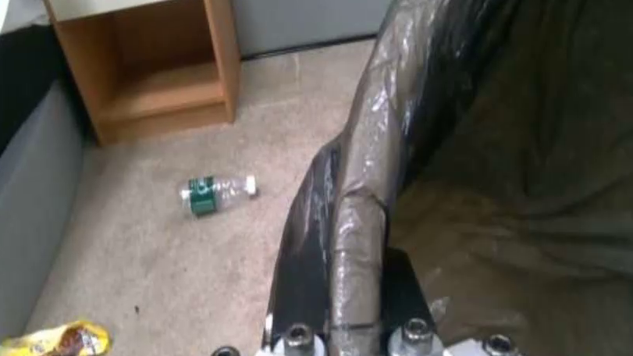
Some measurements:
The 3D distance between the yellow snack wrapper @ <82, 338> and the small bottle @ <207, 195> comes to 31.7 cm.
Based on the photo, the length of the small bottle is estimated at 16.2 cm.
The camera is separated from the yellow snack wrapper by 68.4 cm.
